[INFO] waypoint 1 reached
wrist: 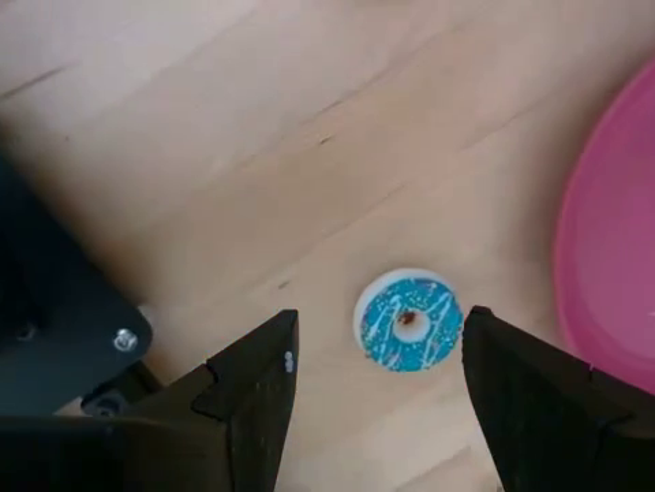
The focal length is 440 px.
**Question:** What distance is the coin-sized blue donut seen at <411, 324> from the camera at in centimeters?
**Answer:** Close to 19.2 cm.

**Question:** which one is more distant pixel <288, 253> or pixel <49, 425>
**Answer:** My answer is pixel <288, 253>.

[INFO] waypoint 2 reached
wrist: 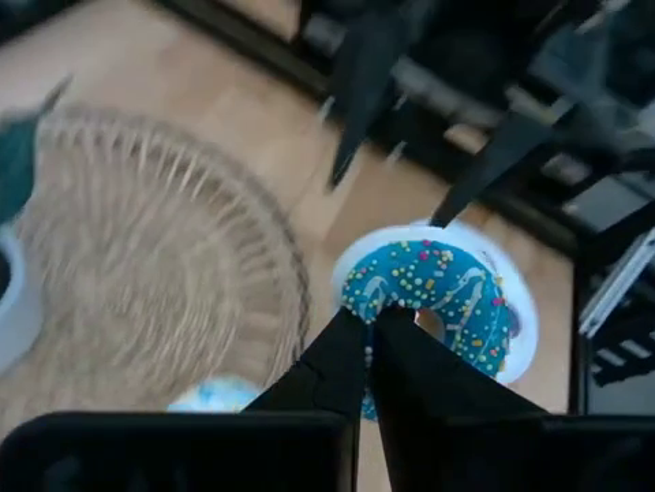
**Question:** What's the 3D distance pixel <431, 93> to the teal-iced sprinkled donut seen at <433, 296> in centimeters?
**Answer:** approx 17.0 cm

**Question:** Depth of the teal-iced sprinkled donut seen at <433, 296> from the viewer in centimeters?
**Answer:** Close to 10.1 cm.

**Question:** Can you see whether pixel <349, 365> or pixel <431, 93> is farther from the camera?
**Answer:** pixel <431, 93>

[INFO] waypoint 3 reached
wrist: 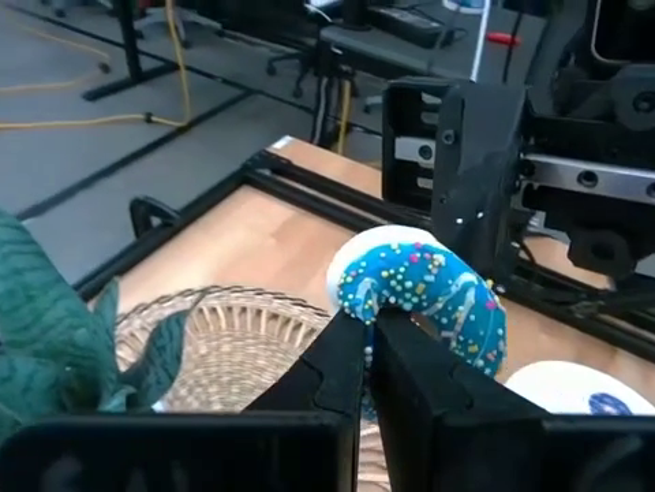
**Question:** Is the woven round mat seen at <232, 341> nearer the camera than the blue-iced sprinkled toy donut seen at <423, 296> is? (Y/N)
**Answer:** N

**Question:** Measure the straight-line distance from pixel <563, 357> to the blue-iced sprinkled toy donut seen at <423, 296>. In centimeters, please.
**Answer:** Approximately 51.8 cm.

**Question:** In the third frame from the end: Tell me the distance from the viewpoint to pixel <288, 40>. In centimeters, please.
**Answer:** It's 17.8 cm away.

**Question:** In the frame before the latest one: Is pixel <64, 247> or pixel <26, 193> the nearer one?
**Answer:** That's pixel <26, 193>.

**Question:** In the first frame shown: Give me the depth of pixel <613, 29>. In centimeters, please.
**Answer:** 18.9 cm or so.

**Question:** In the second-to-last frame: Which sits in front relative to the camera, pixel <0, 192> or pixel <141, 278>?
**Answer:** Pixel <0, 192>, by the look of it.

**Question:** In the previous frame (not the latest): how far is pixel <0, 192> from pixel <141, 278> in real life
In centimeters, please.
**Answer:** Somewhere around 18.1 cm.

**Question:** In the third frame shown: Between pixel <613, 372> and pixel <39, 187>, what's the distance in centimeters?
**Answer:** The distance is about 238.9 cm.

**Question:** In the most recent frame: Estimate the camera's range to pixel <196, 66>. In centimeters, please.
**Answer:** Roughly 340.6 cm.

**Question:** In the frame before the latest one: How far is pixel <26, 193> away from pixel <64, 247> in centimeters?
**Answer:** Around 18.6 cm, point to point.

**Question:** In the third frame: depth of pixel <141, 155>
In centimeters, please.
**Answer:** Pixel <141, 155> sits about 240.7 cm away.

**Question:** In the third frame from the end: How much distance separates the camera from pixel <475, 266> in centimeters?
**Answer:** About 21.3 cm from the camera.

